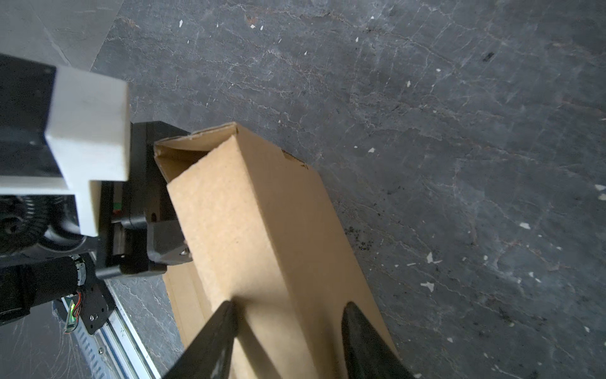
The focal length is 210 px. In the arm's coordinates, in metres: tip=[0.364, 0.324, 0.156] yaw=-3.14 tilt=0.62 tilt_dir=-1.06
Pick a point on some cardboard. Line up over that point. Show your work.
Cardboard: at (272, 254)
Spot straight below the gripper: (288, 311)
Gap right in the image ≈ -0.002 m
Gap up in the image ≈ 0.026 m
Image right, in the arm's axes = (cos(yaw), sin(yaw)) = (cos(-3.14), sin(-3.14)) = (-1.000, -0.002)
Image up, in the arm's axes = (-sin(yaw), cos(yaw)) = (0.002, -1.000)
Move = gap right × image right + gap up × image up = -0.002 × (-1.000, -0.002) + 0.026 × (0.002, -1.000) = (0.002, -0.026) m
New position = tip + move = (0.364, 0.324) + (0.002, -0.026) = (0.366, 0.298) m
Length of the move = √(0.002² + (-0.026)²) = 0.026 m
Lined up to begin with (within 0.02 m)? 0.026 ≥ 0.02, so no
